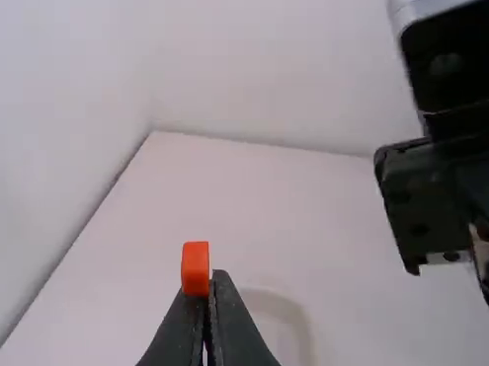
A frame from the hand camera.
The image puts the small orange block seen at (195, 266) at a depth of 7.6cm.
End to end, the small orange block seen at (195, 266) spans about 1.1cm.
